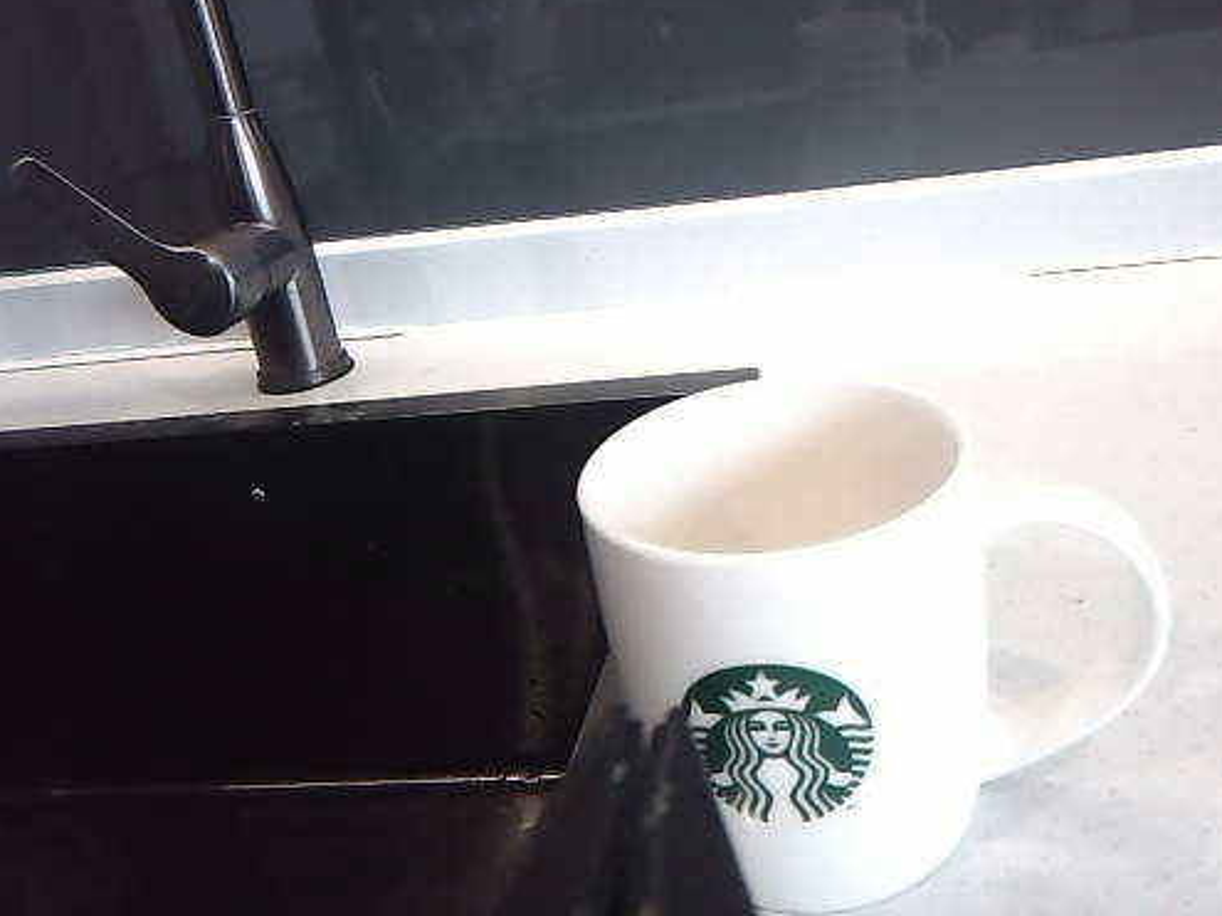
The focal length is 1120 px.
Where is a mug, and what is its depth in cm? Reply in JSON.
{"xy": [793, 633], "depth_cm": 20.8}
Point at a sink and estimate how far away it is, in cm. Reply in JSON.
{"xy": [253, 596], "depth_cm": 48.4}
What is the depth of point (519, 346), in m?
0.603
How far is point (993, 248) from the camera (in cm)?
60.6
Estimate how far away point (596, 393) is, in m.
0.512
